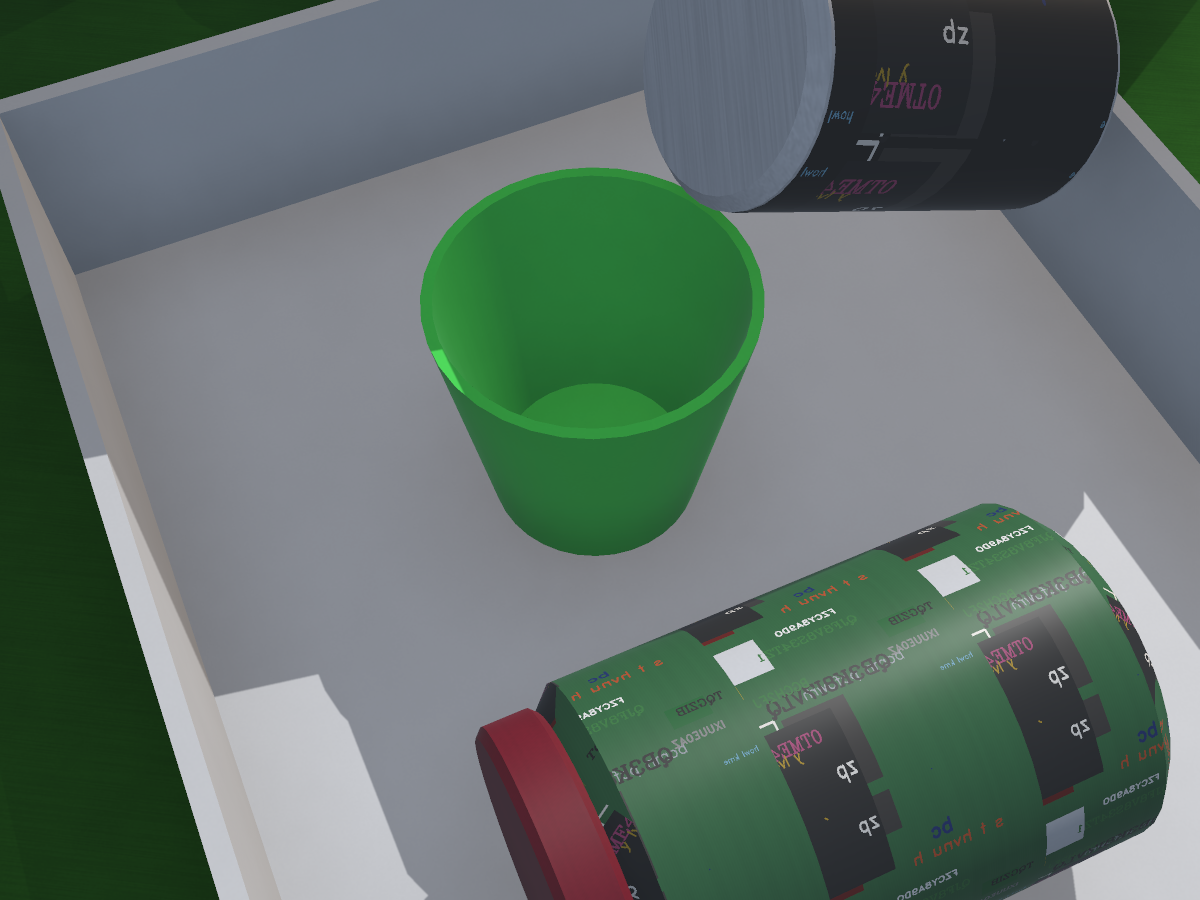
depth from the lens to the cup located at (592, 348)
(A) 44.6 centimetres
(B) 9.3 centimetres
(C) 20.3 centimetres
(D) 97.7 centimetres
A

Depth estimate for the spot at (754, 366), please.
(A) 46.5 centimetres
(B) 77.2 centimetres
A

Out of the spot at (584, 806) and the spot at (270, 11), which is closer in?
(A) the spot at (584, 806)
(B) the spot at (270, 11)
A

